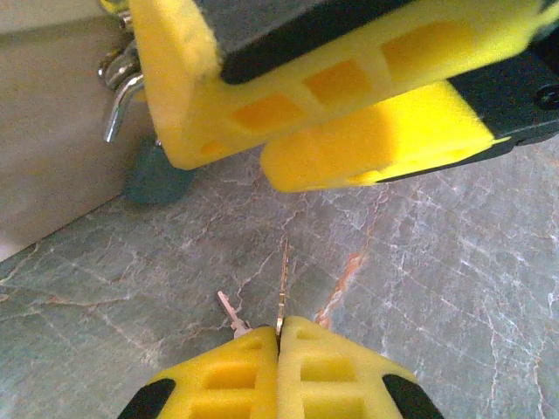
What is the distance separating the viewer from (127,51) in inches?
3.11

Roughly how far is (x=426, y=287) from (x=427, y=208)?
0.047m

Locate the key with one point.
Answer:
(284, 281)

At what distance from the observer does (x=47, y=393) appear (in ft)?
0.300

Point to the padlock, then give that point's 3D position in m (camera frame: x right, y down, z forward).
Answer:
(158, 179), at (-0.041, -0.011, 0.120)

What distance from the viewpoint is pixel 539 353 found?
14.0 cm

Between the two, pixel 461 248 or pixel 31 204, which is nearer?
pixel 31 204

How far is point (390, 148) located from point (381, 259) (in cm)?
8.0

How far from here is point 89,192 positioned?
0.114 metres

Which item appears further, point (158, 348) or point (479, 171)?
point (479, 171)

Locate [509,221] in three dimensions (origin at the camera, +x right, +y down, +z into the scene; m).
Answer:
(0.128, 0.006, 0.186)

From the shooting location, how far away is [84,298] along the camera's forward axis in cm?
10.7

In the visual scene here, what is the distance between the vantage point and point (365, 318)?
0.424 feet

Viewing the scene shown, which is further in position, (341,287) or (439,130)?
(341,287)

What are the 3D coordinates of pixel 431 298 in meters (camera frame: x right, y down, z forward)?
(0.065, 0.037, 0.142)

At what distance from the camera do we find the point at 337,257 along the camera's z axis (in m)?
0.142

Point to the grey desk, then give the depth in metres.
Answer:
[437,289], 0.146 metres

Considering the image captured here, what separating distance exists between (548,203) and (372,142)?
192 millimetres

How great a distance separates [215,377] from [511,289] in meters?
0.149

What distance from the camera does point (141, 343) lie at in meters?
0.104
